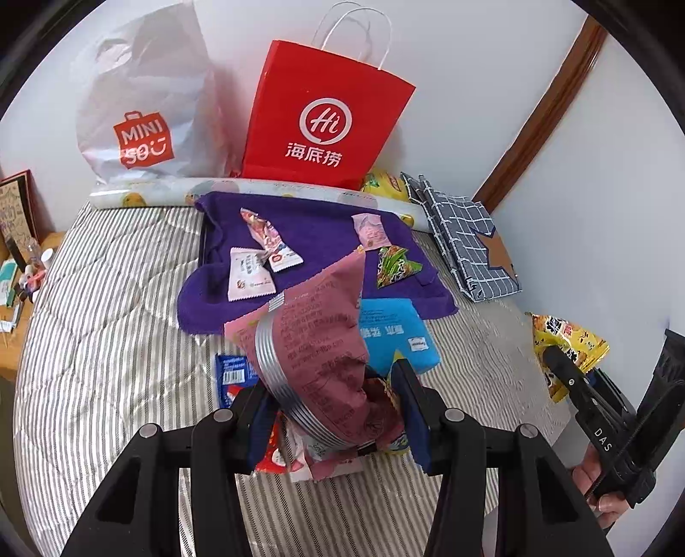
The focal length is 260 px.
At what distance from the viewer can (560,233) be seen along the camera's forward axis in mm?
491

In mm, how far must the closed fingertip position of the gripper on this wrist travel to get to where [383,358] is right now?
111

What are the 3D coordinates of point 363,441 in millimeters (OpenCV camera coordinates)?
(10, 57, 93)

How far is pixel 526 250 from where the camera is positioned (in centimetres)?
59.6

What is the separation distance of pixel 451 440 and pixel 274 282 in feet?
0.912

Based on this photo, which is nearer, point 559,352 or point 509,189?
point 559,352

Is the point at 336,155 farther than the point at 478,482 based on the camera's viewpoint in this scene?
Yes

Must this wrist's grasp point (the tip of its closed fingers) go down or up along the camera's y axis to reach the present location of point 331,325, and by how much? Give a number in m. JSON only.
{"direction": "up", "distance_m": 0.025}

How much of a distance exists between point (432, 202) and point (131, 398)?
1.900ft

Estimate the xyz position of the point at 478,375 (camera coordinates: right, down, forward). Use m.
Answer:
(0.211, 0.116, 0.343)

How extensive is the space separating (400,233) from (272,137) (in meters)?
0.276

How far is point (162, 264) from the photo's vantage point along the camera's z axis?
0.891 feet

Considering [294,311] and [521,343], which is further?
[521,343]

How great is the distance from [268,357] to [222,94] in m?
0.492

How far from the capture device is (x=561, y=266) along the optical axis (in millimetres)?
495

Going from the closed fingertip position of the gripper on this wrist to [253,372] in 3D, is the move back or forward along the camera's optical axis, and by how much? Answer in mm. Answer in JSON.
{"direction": "forward", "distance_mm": 88}

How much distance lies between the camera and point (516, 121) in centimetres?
48.1

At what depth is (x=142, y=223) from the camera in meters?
0.295

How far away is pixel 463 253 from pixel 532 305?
13.32 inches

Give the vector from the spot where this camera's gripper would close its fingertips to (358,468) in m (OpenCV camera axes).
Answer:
(0.020, 0.126, 0.079)

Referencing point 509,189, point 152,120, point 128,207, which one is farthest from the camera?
point 509,189

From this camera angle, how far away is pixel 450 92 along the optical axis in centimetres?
41.5

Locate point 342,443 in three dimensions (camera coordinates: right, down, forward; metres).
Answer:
(0.002, 0.055, 0.089)

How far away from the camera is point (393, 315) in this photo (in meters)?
0.269

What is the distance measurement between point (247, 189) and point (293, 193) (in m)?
0.073

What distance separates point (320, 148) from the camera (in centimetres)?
39.3

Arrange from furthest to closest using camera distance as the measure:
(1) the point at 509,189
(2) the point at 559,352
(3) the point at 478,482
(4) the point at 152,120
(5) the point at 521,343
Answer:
(1) the point at 509,189 → (5) the point at 521,343 → (4) the point at 152,120 → (2) the point at 559,352 → (3) the point at 478,482
